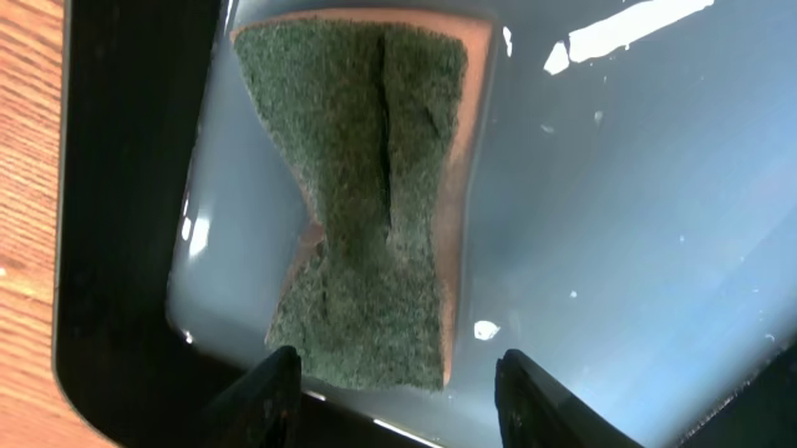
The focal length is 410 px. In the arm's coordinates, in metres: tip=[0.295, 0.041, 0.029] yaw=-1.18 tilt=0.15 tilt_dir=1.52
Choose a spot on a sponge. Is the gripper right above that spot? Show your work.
Sponge: pixel (355, 75)
Going straight down, the gripper lands at: (400, 349)
Gap right in the image ≈ -0.009 m
Gap up in the image ≈ 0.064 m
Image right, in the arm's axes = (cos(yaw), sin(yaw)) = (cos(-1.18), sin(-1.18)) = (0.381, -0.925)
Image up, in the arm's axes = (-sin(yaw), cos(yaw)) = (0.925, 0.381)
Move = gap right · image right + gap up · image up = -0.009 · (0.381, -0.925) + 0.064 · (0.925, 0.381) = (0.056, 0.033) m
New position = tip + move = (0.295, 0.041) + (0.056, 0.033) = (0.351, 0.074) m
Distance to move = √(0.056² + 0.033²) = 0.065 m
Lined up (within 0.02 m)? 0.065 ≥ 0.02, so no
